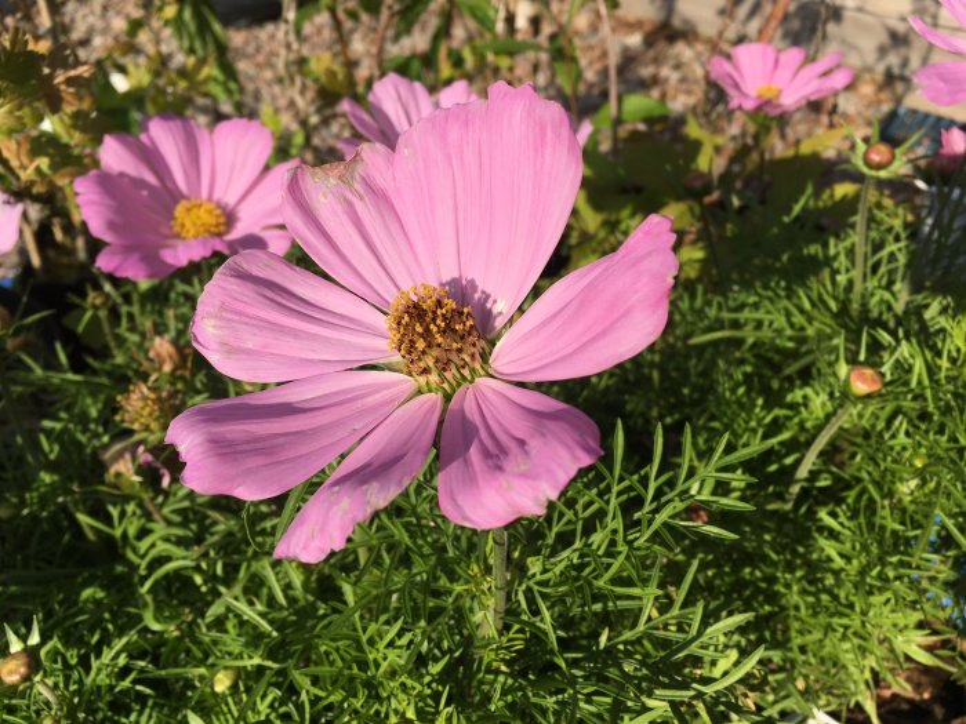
Estimate the distance from the camera to the green stem at (861,244).
(A) 9.3 cm (B) 26.6 cm (C) 15.7 cm
Answer:
B
I'd like the distance from the camera to the point at (202,588).
(A) 12.6 cm (B) 27.0 cm
Answer:
B
Which is the more faraway one, the point at (671,403) or the pink cosmos flower at (420,327)?
(A) the point at (671,403) (B) the pink cosmos flower at (420,327)
Answer:
A
Give the depth of the pink petal at (282,432) relative to the camera.
(A) 12.9 cm (B) 28.7 cm (C) 19.2 cm
Answer:
C
